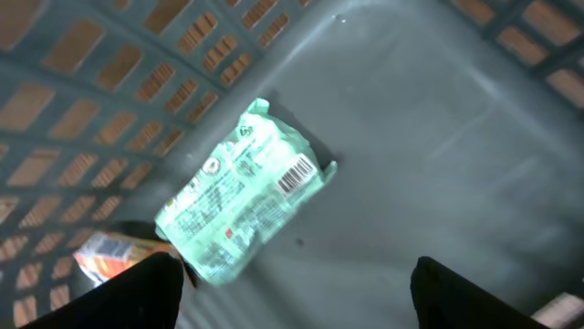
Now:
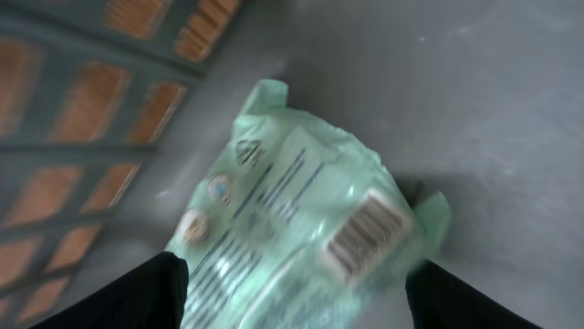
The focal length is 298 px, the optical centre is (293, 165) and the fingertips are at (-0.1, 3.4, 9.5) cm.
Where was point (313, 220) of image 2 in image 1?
[273, 167]
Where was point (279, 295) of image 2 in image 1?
[251, 204]
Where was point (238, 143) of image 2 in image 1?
[241, 126]
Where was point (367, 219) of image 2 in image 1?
[298, 168]
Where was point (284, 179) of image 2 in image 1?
[261, 146]
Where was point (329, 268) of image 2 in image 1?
[277, 190]
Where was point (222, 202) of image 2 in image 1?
[228, 154]
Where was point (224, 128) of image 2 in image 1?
[234, 120]
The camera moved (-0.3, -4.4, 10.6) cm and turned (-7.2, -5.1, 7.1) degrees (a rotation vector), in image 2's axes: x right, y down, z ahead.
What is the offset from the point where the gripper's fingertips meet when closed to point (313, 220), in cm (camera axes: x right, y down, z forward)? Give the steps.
Same point in image 1: (273, 167)
Lens distortion: small
With the camera's turn undone = (273, 167) rotated by (7.2, 5.1, -7.1) degrees = (298, 130)
Disparity in y = 130 - 220 = -90 px
Pixels from centre = 130 - 165 = -35 px
Depth = (focal length * move down - pixels from centre * move ahead) / disparity = (298 * (-4.4) - (-35) * 10.6) / (-90) = (-1311.2 - (-371)) / (-90) = -940.2 / (-90) = 10.4 cm
Right of the camera = (x - centre x) * depth / focal length = (313 - 293) * 10.4 / 298 = 0.7 cm
Down from the camera = (y - centre y) * depth / focal length = (220 - 165) * 10.4 / 298 = 1.9 cm
From the fingertips = (right, down, depth) - fingertips = (0.7, 1.9, 10.4) - (-0.1, 3.4, 9.5) = (0.8, -1.5, 0.9) cm
Would closing now pinch that exact spot? maybe
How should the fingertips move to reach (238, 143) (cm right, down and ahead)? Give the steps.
Same point in image 1: (241, 126)
Lens distortion: small
With the camera's turn undone = (241, 126) rotated by (7.2, 5.1, -7.1) degrees = (260, 93)
Disparity in y = 93 - 143 = -50 px
Pixels from centre = 93 - 165 = -72 px
Depth = (focal length * move down - pixels from centre * move ahead) / disparity = (298 * (-4.4) - (-72) * 10.6) / (-50) = (-1311.2 - (-763.2)) / (-50) = -548 / (-50) = 11.0 cm
Right of the camera = (x - centre x) * depth / focal length = (238 - 293) * 11.0 / 298 = -2.0 cm
Down from the camera = (y - centre y) * depth / focal length = (143 - 165) * 11.0 / 298 = -0.8 cm
From the fingertips = (right, down, depth) - fingertips = (-2.0, -0.8, 11.0) - (-0.1, 3.4, 9.5) = (-1.9, -4.2, 1.5) cm
Would closing now pinch that exact spot? no
